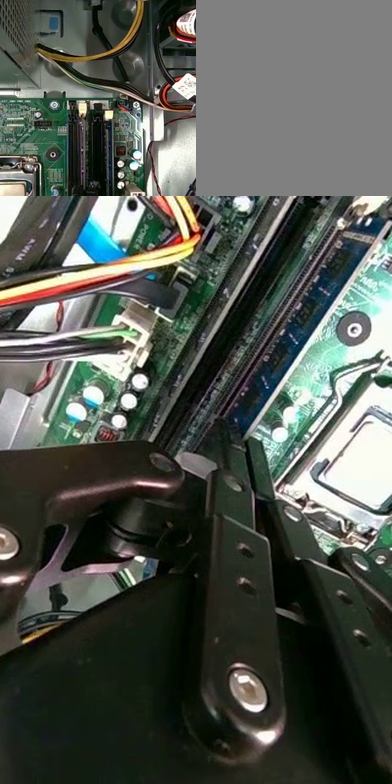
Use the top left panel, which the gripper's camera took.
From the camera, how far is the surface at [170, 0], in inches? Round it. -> 8 in
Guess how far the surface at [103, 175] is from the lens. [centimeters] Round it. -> 18 cm
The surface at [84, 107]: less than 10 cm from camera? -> No
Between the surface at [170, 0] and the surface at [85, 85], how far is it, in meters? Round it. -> 0.10 m
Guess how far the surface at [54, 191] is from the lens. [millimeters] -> 183 mm
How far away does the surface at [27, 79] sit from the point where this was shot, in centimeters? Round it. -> 15 cm
